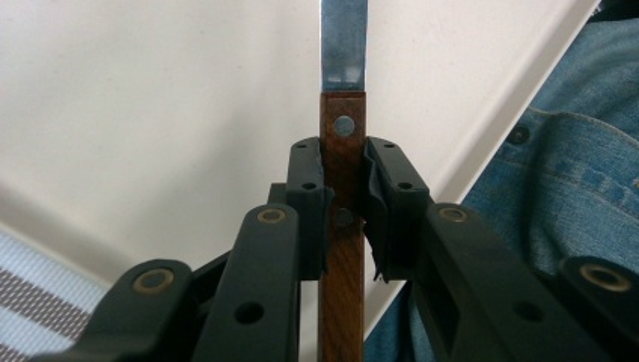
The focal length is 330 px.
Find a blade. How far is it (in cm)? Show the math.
Position in the image: (342, 39)
Edges: (321, 45), (365, 45)
Size in the image = 365 - 321 = 44 px
Real size ≈ 1.3 cm
Distance from the camera = focal length * real size / size in the image = 330 * 1.3 / 44 = 9.8 cm
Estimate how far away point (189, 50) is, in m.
0.126
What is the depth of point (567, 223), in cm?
17.1
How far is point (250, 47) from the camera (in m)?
0.133
